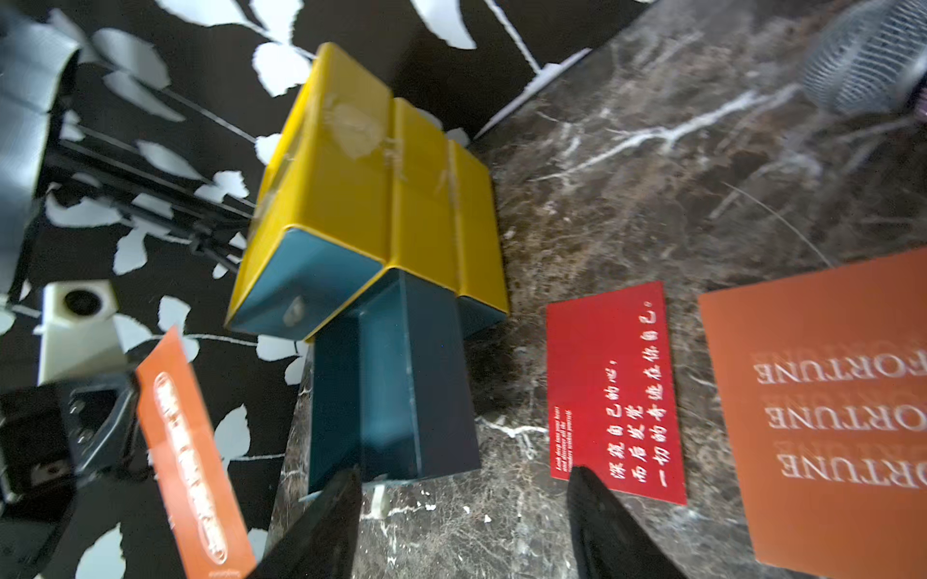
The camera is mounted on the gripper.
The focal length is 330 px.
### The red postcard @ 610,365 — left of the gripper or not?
No

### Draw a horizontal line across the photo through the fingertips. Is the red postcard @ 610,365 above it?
Yes.

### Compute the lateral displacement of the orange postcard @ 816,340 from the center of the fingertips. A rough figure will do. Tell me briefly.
Best guess: 0.20 metres to the right.

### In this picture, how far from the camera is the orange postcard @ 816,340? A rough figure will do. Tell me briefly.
The orange postcard @ 816,340 sits about 0.18 metres away.

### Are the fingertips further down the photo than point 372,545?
No.

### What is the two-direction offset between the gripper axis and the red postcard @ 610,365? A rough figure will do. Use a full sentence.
It's 0.12 metres to the right and 0.07 metres down in the gripper's frame.

